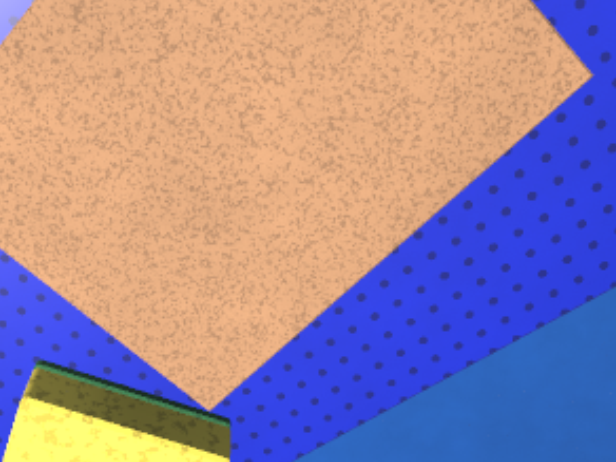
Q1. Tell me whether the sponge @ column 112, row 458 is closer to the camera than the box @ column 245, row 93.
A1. no

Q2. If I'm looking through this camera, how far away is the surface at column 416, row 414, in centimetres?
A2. 122.4 centimetres

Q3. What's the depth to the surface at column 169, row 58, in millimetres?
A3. 269 millimetres

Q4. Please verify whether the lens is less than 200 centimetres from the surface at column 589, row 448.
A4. yes

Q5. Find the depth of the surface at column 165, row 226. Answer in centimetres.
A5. 29.0 centimetres

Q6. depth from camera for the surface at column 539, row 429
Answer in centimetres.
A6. 124.9 centimetres

